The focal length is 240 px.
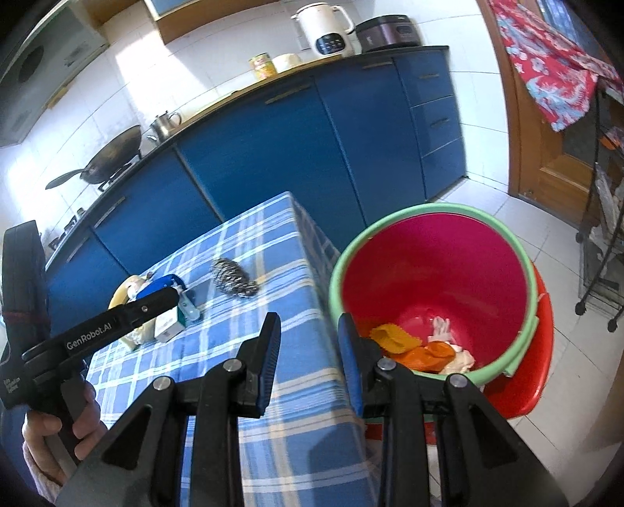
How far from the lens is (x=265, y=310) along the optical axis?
0.26 metres

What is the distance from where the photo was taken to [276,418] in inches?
6.43

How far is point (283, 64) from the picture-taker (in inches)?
29.08

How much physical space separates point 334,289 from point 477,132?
125.0 centimetres

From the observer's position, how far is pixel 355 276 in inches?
12.03

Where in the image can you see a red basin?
[526, 382]

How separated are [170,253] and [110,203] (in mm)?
267

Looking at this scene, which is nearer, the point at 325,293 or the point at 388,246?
the point at 325,293

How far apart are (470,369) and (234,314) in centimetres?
37.9

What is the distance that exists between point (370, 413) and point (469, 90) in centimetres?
133.5

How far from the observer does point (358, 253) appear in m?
0.30

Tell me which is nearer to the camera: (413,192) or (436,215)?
(436,215)

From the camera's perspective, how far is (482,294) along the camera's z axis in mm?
299

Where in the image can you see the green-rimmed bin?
(530, 288)

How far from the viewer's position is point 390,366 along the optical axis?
0.07 meters

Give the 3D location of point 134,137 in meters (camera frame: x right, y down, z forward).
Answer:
(-0.659, -0.453, 0.631)

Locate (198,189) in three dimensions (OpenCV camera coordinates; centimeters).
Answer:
(-33.5, -20.5, 63.8)

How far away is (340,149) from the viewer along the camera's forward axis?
2.517 feet

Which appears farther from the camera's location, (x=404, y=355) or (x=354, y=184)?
(x=354, y=184)
